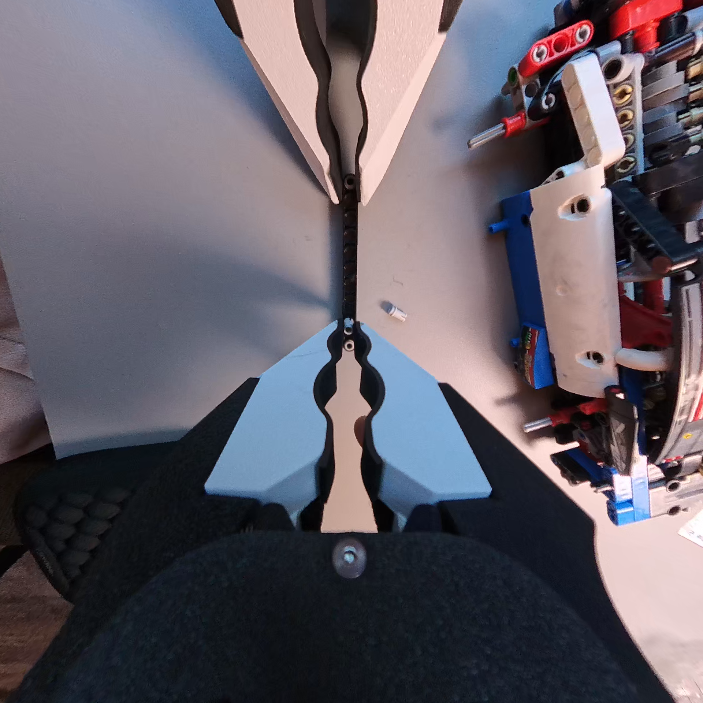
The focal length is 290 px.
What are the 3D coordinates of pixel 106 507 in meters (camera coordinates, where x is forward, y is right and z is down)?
(0.179, -0.149, 0.095)

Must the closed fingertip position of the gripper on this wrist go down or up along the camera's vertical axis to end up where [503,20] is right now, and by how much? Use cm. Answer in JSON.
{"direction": "up", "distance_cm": 13.0}

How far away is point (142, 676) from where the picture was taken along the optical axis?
0.04 m

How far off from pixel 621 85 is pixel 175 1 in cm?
18.2

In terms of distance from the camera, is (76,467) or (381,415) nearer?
(381,415)

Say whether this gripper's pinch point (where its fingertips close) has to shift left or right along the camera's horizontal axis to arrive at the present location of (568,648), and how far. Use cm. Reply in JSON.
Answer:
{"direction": "right", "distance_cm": 3.0}

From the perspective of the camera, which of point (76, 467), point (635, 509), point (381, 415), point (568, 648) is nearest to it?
point (568, 648)

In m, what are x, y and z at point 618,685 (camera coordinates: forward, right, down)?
(0.038, 0.034, 0.043)

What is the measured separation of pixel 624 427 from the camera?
0.409ft

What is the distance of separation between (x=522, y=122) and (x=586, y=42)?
0.091 feet

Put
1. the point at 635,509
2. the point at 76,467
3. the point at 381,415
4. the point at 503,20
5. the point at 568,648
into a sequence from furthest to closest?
the point at 76,467 → the point at 635,509 → the point at 503,20 → the point at 381,415 → the point at 568,648

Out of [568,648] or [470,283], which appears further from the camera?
[470,283]

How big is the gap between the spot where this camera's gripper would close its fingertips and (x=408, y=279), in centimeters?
4.1

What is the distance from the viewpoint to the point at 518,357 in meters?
0.17

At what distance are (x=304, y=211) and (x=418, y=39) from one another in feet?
0.26

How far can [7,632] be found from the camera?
49.83 inches

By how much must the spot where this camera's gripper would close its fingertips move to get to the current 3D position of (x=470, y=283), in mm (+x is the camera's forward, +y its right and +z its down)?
(11, 66, -24)

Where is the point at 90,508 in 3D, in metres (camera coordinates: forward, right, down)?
(0.179, -0.158, 0.095)

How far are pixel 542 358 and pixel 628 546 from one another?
0.20 metres

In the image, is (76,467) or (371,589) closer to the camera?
(371,589)

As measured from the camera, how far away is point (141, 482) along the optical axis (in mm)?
175

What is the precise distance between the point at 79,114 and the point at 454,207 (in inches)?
7.21

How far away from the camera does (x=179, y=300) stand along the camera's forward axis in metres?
0.16

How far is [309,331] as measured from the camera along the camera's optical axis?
171mm

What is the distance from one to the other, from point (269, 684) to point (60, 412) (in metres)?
0.22

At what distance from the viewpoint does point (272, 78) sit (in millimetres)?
99

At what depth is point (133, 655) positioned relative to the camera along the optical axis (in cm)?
4.0
